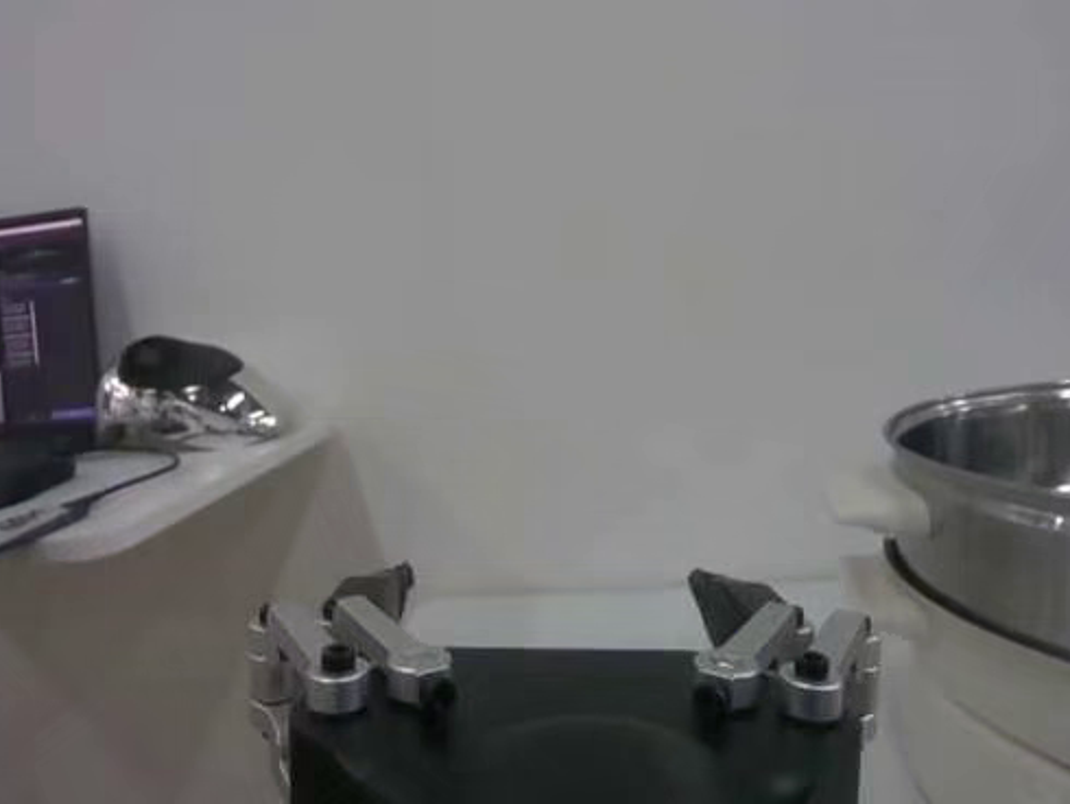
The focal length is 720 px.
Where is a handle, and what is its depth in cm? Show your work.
Location: (870, 501)
Opposite edges: (826, 500), (922, 500)
Size in the image = 922 - 826 = 96 px
Actual size ≈ 4.9 cm
Depth = focal length × actual size / size in the image = 720 × 4.9 / 96 = 36.8 cm
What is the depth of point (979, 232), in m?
0.648
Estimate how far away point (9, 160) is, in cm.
81.1
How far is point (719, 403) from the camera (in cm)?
71.5
